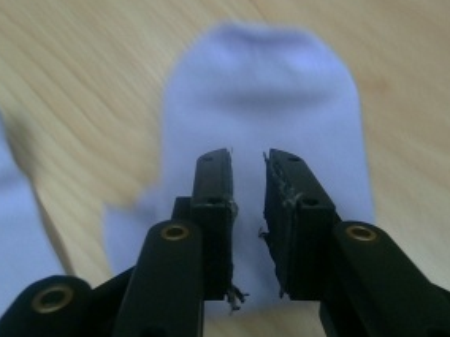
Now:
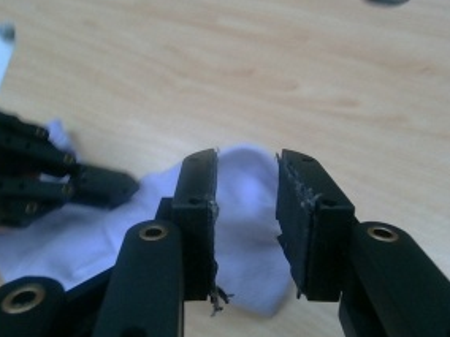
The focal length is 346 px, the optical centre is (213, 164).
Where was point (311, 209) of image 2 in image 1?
on the gripper
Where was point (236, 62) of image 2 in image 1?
[357, 56]
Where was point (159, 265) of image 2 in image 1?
on the gripper
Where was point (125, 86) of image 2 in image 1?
[142, 47]
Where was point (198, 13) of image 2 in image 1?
out of view
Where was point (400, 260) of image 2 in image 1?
on the gripper
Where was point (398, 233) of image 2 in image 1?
on the gripper
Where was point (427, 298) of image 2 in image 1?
on the gripper
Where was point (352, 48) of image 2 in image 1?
out of view
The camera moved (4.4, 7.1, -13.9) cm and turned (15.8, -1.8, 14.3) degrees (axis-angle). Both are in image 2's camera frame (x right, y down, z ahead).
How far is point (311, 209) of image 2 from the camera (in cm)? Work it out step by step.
In image 1: it moves with the camera, so can't triangulate
Depth by eye ≈ 7.5 cm
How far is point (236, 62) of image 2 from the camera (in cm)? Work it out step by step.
In image 1: (357, 56)
Lens distortion: small
Corrected for the turn = (357, 56) rotated by (-15.8, 1.8, -14.3) degrees = (343, 122)
Disparity in x = 343 - 236 = 107 px
Pixels from centre = 343 - 213 = 130 px
Depth = (focal length · move right - pixels from centre · move ahead) / disparity = (346 · 4.4 - 130 · (-13.9)) / 107 = (1522.4 - (-1807)) / 107 = 3329.4 / 107 = 31.1 cm
